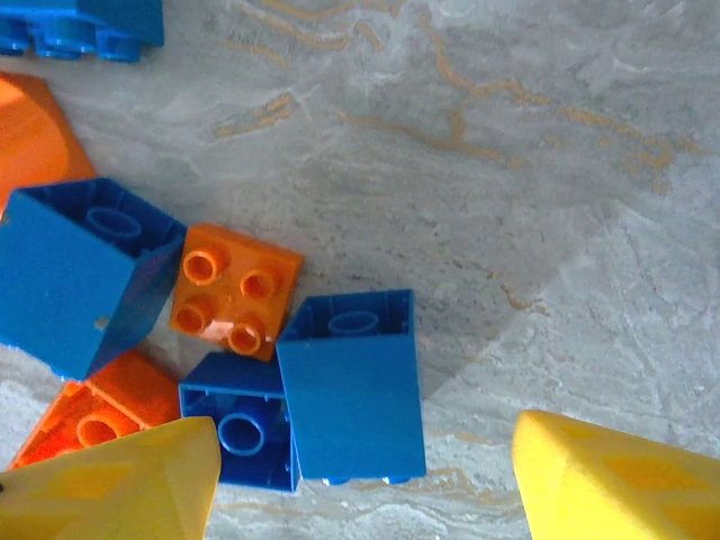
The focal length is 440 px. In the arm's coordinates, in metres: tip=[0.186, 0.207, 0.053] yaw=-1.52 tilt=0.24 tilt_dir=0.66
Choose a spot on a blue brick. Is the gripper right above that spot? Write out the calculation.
Blue brick: pixel (351, 388)
Where the gripper would land: (371, 411)
Error right in the image ≈ -0.005 m
Error up in the image ≈ 0.006 m
Image right, in the arm's axes = (cos(yaw), sin(yaw)) = (cos(-1.52), sin(-1.52)) = (0.051, -0.999)
Image up, in the arm's axes = (-sin(yaw), cos(yaw)) = (0.999, 0.051)
Move = error right × image right + error up × image up = -0.005 × (0.051, -0.999) + 0.006 × (0.999, 0.051) = (0.006, 0.005) m
Goal = tip + move = (0.186, 0.207) + (0.006, 0.005) = (0.192, 0.212) m
Length of the move = √(0.006² + 0.005²) = 0.008 m
Lined up (within 0.02 m)? 0.008 < 0.02, so yes
